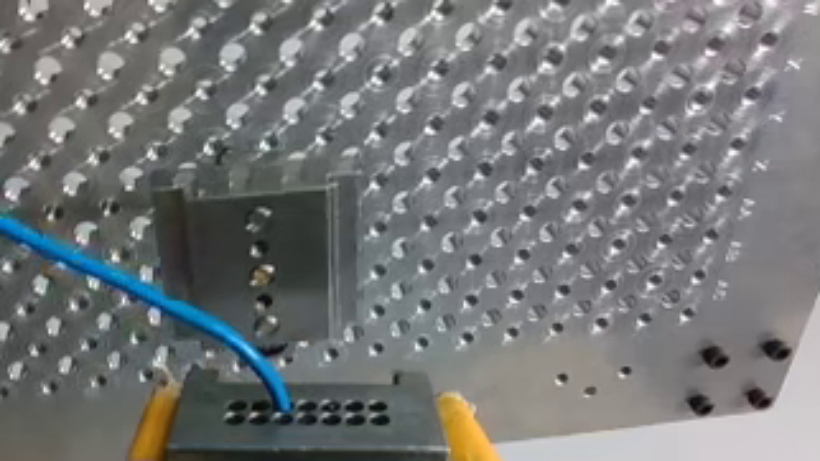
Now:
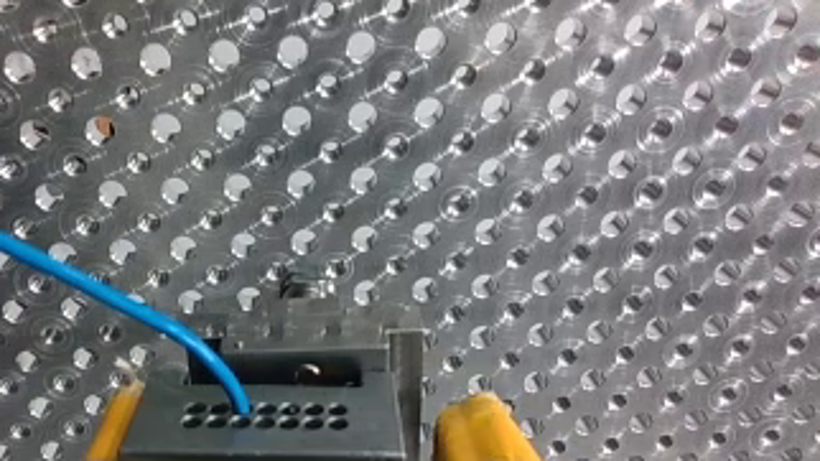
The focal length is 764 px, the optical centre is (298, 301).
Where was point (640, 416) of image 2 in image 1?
[542, 268]
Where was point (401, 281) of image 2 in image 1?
[329, 151]
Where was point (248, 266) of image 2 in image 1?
[185, 141]
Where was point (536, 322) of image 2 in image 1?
[451, 185]
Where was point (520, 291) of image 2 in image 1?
[438, 156]
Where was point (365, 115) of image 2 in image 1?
out of view
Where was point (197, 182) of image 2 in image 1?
[131, 56]
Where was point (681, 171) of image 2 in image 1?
[577, 38]
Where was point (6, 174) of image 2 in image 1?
out of view
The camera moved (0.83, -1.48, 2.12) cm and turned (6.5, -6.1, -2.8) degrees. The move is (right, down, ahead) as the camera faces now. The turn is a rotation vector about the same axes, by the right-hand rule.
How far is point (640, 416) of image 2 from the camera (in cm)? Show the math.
Match in image 1: (542, 268)
Lens distortion: small
Without the rotation = (542, 268) rotated by (-6.5, 6.1, 2.8) degrees = (635, 370)
Disparity in y = 370 - 416 = -46 px
Pixels from centre = 370 - 301 = 69 px
Depth = (focal length · move down - pixels from centre · move ahead) / disparity = (764 · (-1.48) - 69 · 2.12) / (-46) = (-1130.72 - 146.28) / (-46) = -1277 / (-46) = 27.8 cm
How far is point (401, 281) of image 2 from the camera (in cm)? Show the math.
Match in image 1: (329, 151)
Lens distortion: small
Without the rotation = (329, 151) rotated by (-6.5, 6.1, 2.8) degrees = (415, 242)
Disparity in y = 242 - 281 = -39 px
Pixels from centre = 242 - 301 = -59 px
Depth = (focal length · move down - pixels from centre · move ahead) / disparity = (764 · (-1.48) - (-59) · 2.12) / (-39) = (-1130.72 - (-125.08)) / (-39) = -1005.64 / (-39) = 25.8 cm
